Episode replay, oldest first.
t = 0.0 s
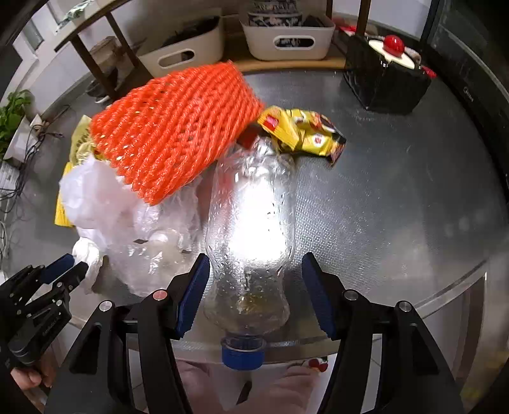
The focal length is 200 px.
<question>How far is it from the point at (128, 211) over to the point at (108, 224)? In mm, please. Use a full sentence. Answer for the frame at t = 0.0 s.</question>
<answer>The point at (128, 211) and the point at (108, 224) sit about 22 mm from each other.</answer>
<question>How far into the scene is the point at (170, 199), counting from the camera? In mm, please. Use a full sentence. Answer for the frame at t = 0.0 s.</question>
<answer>The depth of the point at (170, 199) is 141 mm.</answer>
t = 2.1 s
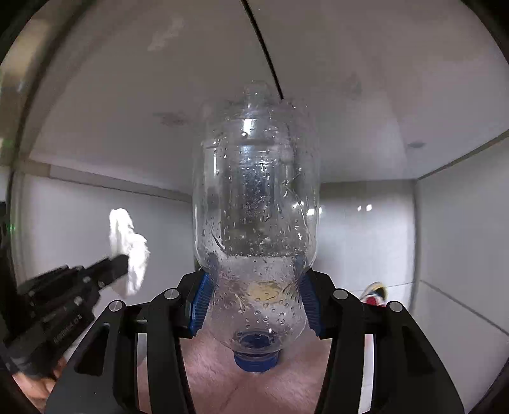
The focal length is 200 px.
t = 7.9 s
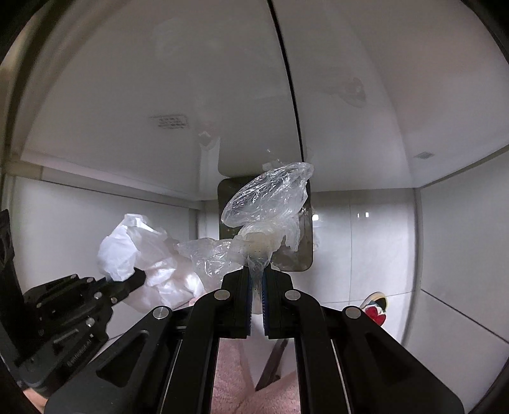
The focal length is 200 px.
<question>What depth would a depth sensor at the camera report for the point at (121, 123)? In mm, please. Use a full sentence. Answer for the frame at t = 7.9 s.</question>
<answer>The depth of the point at (121, 123) is 161 mm.</answer>
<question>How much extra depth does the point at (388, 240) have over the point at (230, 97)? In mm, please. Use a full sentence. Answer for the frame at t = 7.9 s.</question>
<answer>The front-to-back separation from the point at (230, 97) back to the point at (388, 240) is 456 mm.</answer>
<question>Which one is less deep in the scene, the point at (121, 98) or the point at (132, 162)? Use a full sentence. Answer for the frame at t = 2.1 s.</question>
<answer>Comparing the point at (121, 98) with the point at (132, 162), the nearer to the camera is the point at (121, 98).</answer>
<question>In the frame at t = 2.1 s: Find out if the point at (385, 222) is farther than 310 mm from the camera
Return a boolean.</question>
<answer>True</answer>
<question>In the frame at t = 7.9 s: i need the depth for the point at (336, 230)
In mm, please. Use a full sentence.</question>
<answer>Looking through the camera, the point at (336, 230) is about 667 mm away.</answer>
